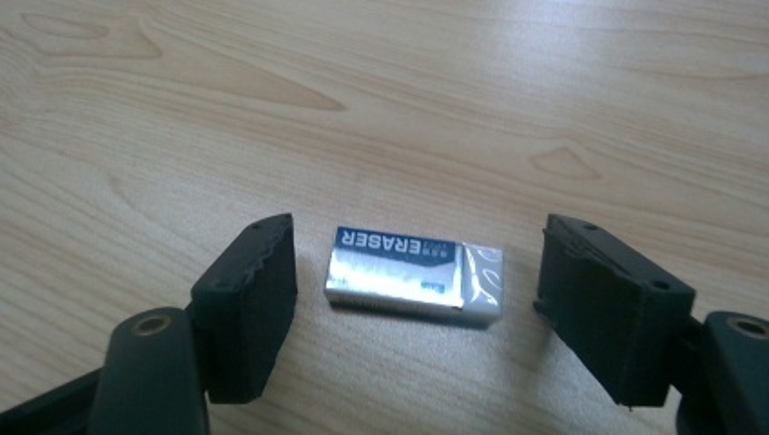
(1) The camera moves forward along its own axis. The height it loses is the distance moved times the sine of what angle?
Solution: 65 degrees
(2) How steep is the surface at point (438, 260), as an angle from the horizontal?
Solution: 9 degrees
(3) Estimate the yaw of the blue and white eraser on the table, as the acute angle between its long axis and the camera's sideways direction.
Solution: 8 degrees
